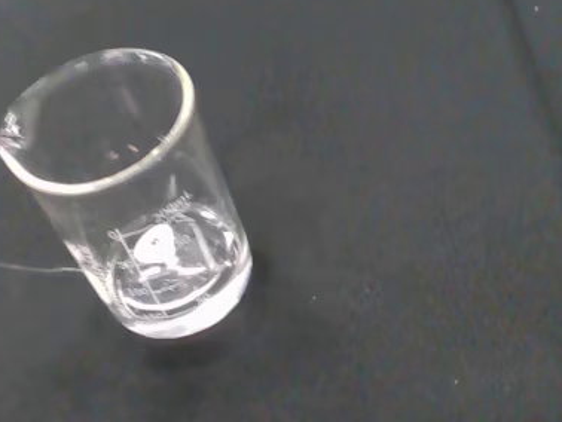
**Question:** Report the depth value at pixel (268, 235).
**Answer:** That's 15.0 inches.

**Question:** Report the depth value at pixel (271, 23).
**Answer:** That's 18.5 inches.

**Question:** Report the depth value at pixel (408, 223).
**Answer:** That's 14.6 inches.

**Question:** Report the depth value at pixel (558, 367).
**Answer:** That's 12.5 inches.

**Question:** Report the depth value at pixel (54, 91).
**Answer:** That's 13.1 inches.

